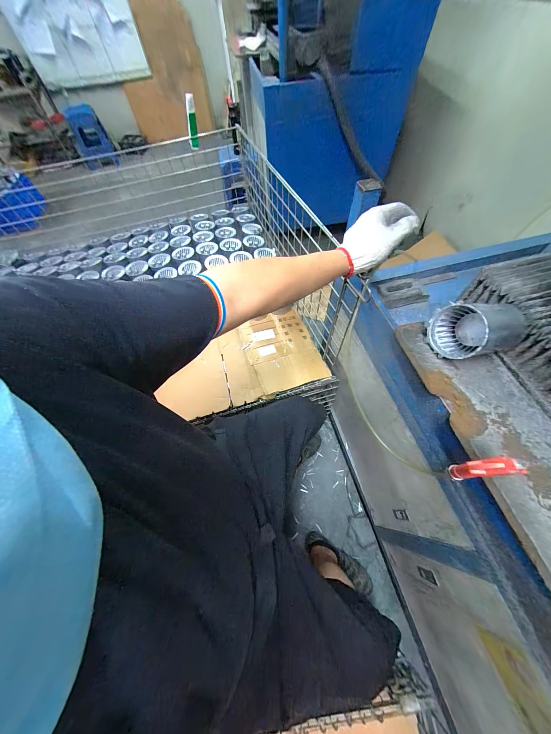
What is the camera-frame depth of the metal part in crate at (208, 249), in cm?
94.1
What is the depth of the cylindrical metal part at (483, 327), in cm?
41.8
